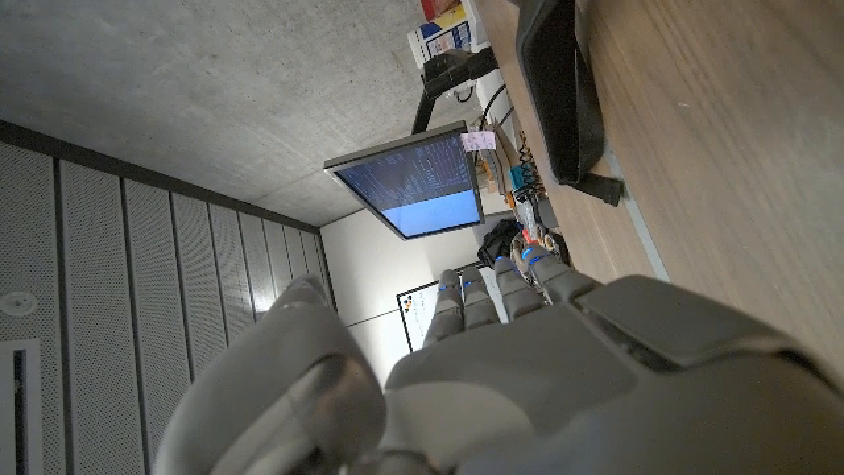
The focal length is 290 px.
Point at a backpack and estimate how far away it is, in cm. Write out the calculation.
Position in the image: (561, 86)
Edges: (535, 112), (598, 96)
Apparent size = √((598 - 535)² + (112 - 96)²) = 65 px
Physical size ≈ 6.0 cm
Distance from the camera = focal length × physical size / apparent size = 290 × 6.0 / 65 = 26.8 cm
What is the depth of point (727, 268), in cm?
18.4
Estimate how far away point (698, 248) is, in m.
0.204
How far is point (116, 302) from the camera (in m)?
1.164
